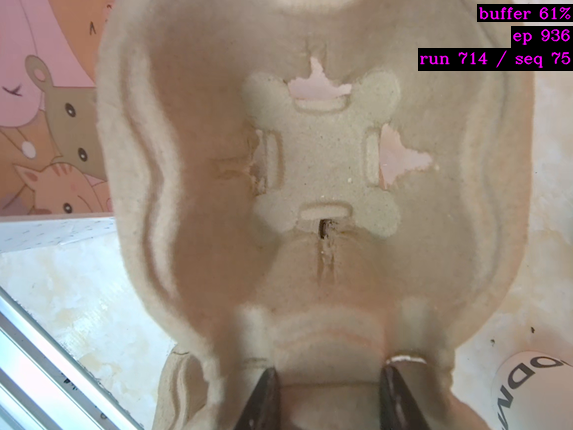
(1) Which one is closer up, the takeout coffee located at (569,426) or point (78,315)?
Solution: The takeout coffee located at (569,426)
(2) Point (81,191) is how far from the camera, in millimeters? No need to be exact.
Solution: Around 143 millimeters
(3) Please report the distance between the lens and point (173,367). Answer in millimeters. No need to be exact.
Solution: Around 197 millimeters
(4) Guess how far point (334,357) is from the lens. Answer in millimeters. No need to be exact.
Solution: Around 93 millimeters
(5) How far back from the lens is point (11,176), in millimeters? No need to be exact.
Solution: Around 116 millimeters
